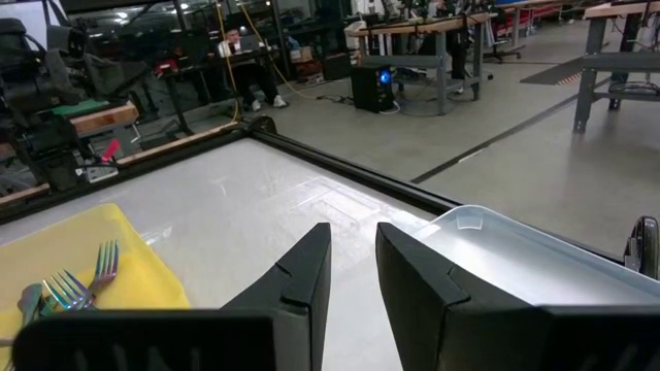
Which is more close to camera, the point at [607, 60] or the point at [263, 20]?
=> The point at [607, 60]
Which is more close to camera, the point at [322, 315] or the point at [601, 107]?
=> The point at [322, 315]
Which is more close to camera, the point at [527, 32] or the point at [238, 23]?
=> The point at [238, 23]
If I'm looking through this camera, how far away is the point at [31, 224]? A rough figure will do.
=> 55 cm
Give an estimate of the distance between the point at [601, 107] and the point at [607, 60]. A rough figure will do.
=> 82 cm
